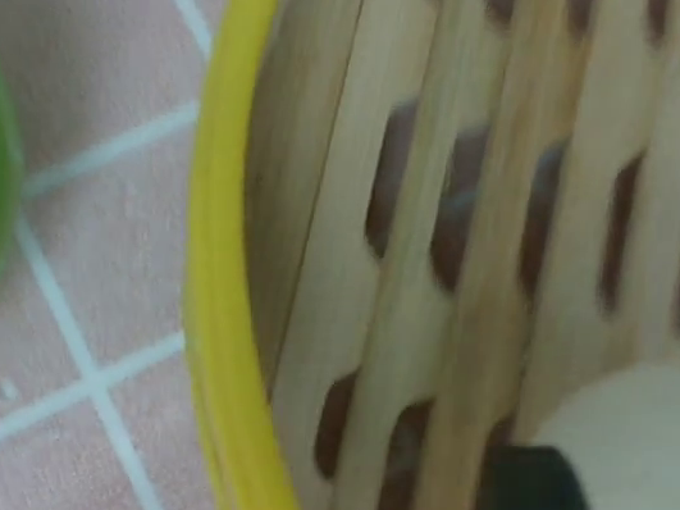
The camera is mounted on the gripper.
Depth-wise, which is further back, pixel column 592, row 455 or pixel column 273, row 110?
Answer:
pixel column 273, row 110
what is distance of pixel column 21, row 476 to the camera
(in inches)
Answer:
approx. 8.4 in
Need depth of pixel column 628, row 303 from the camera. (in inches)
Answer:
approx. 8.1 in
